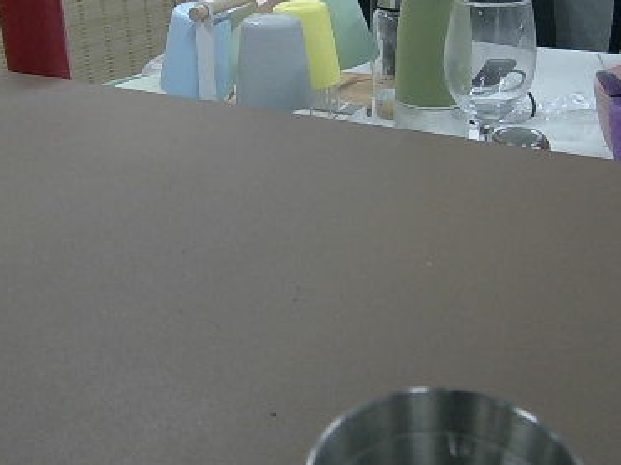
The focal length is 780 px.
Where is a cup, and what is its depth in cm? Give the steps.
Pixel: (273, 71)
Edges: (238, 62), (307, 62)
Size in pixels = 307 - 238 = 69 px
Real size ≈ 6.4 cm
Depth = focal length × real size / size in pixels = 780 × 6.4 / 69 = 72.3 cm
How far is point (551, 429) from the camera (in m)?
0.299
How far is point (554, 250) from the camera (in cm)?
42.5
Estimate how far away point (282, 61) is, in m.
0.721
